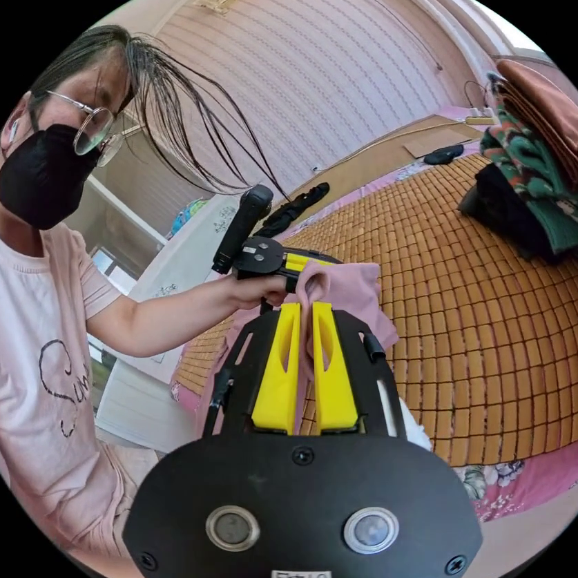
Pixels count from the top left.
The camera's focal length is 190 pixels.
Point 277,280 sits 10 in from the camera.
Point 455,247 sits 12 in from the camera.
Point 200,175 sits 73 in from the camera.
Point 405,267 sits 15 in from the camera.
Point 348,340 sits 3 in from the camera.
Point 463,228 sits 12 in from the camera.
